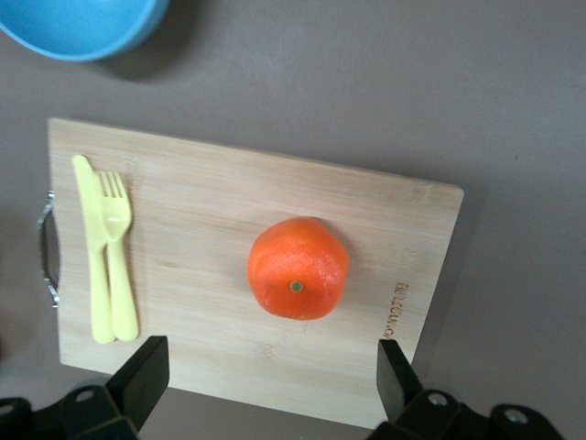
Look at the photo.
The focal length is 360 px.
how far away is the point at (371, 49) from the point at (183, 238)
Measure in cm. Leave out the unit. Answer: 21.0
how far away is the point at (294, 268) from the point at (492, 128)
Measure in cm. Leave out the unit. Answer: 18.3
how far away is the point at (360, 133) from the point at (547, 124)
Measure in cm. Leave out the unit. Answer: 13.8
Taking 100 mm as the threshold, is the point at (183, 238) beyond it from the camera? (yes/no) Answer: Yes
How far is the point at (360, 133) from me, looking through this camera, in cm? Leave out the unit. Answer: 27.6
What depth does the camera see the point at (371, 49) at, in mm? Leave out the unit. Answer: 259
